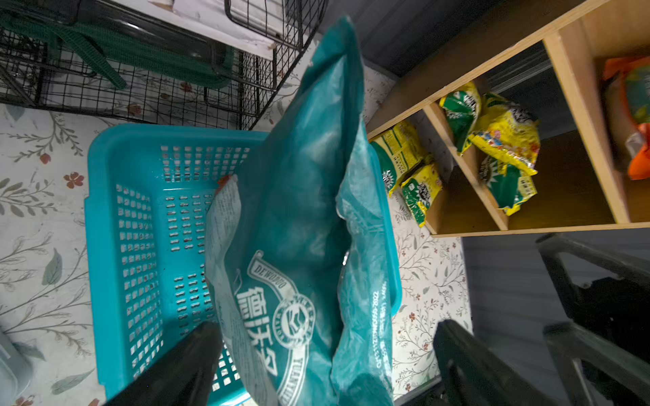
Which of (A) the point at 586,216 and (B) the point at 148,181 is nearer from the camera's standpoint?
(B) the point at 148,181

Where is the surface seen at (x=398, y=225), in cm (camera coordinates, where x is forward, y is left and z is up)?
(54.2, -17.8, -5.4)

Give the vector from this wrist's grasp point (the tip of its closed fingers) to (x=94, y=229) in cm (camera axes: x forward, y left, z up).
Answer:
(9.2, 19.0, 2.8)

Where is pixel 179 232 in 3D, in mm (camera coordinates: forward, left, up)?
(305, 194, -39)

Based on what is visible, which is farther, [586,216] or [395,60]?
[395,60]

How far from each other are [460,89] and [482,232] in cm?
29.7

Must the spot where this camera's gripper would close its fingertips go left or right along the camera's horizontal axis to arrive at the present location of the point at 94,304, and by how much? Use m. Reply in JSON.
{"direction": "left", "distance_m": 0.183}

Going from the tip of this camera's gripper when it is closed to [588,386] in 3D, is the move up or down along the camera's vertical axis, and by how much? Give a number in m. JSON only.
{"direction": "down", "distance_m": 0.039}

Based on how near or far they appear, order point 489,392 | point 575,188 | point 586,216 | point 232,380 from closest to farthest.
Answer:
point 489,392 < point 232,380 < point 586,216 < point 575,188

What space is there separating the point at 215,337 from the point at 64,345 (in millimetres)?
283

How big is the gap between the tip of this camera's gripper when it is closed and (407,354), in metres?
0.507

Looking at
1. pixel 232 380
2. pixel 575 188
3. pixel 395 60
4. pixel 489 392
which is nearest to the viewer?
pixel 489 392

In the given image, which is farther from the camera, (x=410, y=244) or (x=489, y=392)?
(x=410, y=244)

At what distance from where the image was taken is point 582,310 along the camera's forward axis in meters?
0.179

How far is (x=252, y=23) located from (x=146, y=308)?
285 millimetres

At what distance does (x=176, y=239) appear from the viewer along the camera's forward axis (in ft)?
0.991

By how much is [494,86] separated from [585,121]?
0.510 m

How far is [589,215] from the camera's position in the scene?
1.224 feet

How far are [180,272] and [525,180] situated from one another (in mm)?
541

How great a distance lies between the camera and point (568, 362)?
11.9 centimetres

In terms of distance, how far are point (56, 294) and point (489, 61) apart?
558 millimetres

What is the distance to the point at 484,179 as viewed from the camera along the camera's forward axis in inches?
16.17

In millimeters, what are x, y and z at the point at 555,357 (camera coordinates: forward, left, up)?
(122, -124, -78)

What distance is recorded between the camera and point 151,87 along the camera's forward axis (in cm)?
31.4

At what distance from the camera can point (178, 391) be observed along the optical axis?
71mm

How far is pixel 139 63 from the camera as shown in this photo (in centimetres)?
22.7

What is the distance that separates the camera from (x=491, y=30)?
1.187ft
